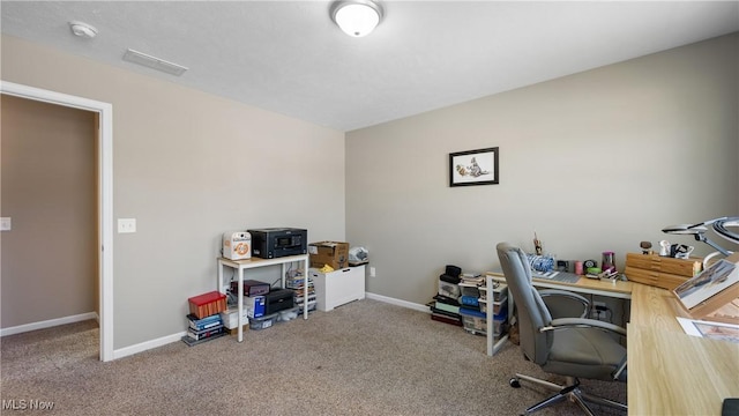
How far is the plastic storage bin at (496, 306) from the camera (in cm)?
277.1
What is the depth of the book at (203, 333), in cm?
277.0
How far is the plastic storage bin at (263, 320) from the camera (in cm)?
304.4
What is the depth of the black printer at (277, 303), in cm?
314.4
